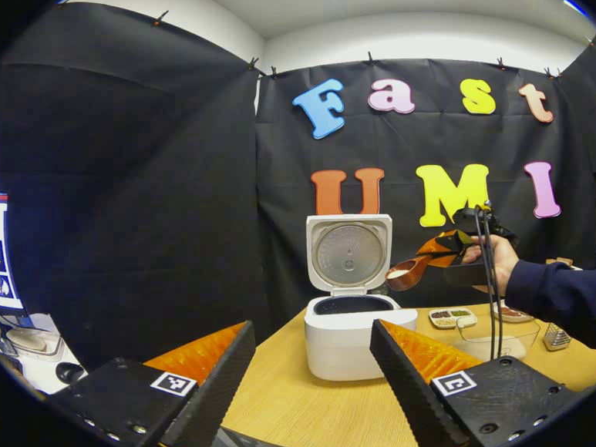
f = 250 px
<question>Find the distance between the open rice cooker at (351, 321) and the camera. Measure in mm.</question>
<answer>Looks like 393 mm.</answer>
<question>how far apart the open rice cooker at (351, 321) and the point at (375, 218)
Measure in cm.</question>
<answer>Somewhere around 32.1 cm.</answer>
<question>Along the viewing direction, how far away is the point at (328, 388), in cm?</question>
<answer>39.0 cm from the camera.</answer>
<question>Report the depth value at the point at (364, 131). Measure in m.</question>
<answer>Roughly 0.990 m.</answer>
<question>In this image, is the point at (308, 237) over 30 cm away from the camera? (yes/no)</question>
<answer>Yes.</answer>
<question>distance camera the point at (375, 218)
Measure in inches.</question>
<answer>24.0 in from the camera.</answer>
